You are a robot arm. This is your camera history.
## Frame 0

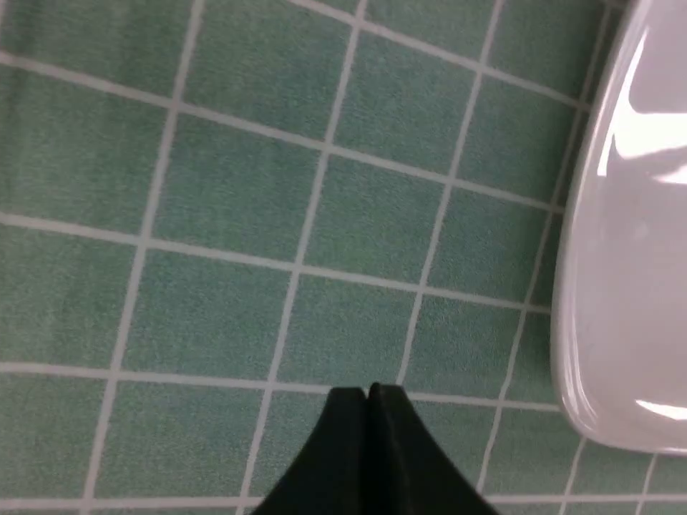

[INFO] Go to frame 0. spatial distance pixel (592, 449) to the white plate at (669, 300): 7 cm
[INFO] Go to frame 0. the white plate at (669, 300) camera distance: 27 cm
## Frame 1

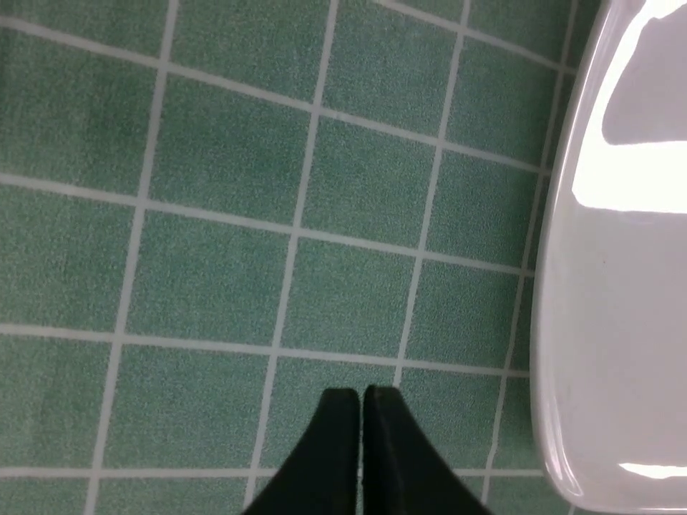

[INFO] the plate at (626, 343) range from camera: 27 cm
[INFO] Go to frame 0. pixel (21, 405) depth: 17 cm
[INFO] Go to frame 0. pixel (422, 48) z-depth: 21 cm
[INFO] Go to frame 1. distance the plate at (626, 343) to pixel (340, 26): 17 cm
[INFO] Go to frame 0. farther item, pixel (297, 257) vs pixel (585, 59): pixel (585, 59)
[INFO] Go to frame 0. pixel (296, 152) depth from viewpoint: 19 cm
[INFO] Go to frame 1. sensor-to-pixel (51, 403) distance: 17 cm
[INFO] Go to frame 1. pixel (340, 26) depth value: 20 cm
